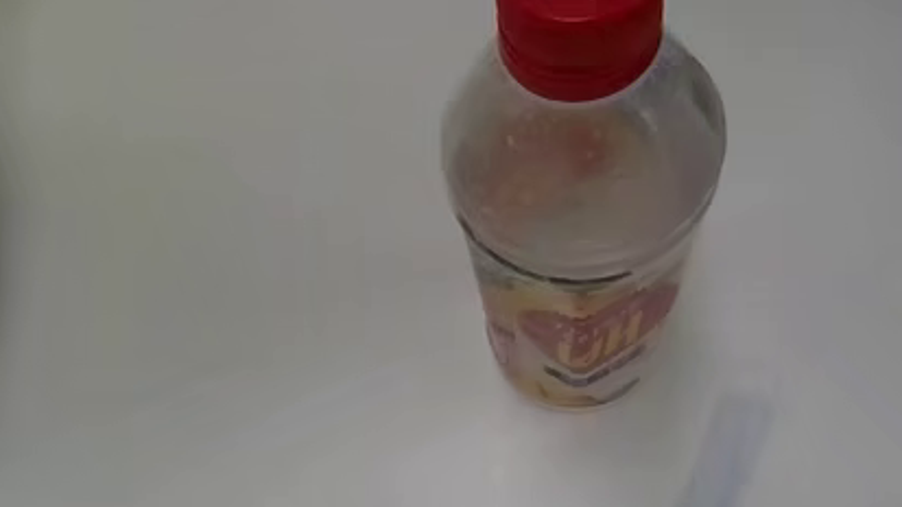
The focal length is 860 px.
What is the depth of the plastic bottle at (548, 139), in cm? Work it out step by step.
Actual span: about 6.4 cm
Opposite edges: (448, 107), (713, 192)
Span in pixels = sqrt((713 - 448)^2 + (192 - 107)^2) = 278 px
Depth = focal length * actual span / span in pixels = 860 * 6.4 / 278 = 19.8 cm
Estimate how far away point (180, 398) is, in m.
0.37
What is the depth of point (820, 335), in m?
0.32
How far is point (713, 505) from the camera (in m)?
0.32
